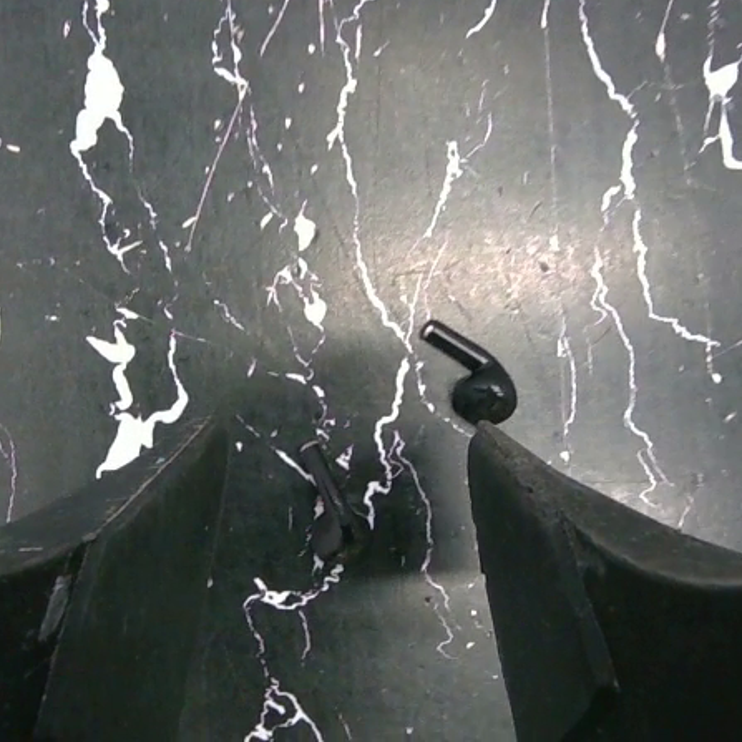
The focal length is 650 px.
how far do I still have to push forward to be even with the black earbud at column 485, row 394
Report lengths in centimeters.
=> About 2.0 centimeters along the axis.
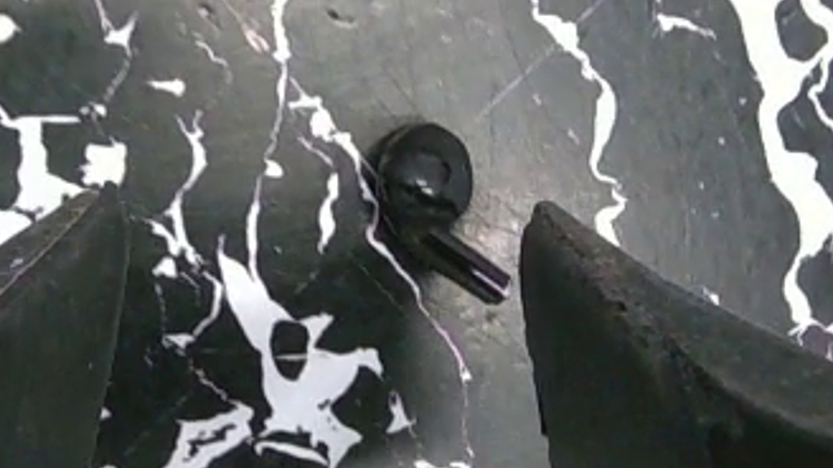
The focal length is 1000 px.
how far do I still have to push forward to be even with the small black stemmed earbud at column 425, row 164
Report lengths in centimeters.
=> About 0.8 centimeters along the axis.
